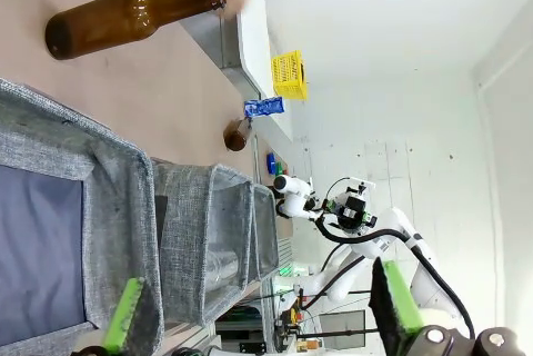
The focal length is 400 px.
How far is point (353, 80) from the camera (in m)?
3.640
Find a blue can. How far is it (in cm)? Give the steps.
Pixel: (263, 107)
Endpoints: (245, 110), (284, 104)
Apparent size = sqrt((284 - 245)^2 + (110 - 104)^2) = 39 px
True size ≈ 12.3 cm
Distance from the camera = focal length * true size / apparent size = 400 * 12.3 / 39 = 126.2 cm
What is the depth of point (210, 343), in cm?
107.8
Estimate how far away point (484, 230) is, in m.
3.212
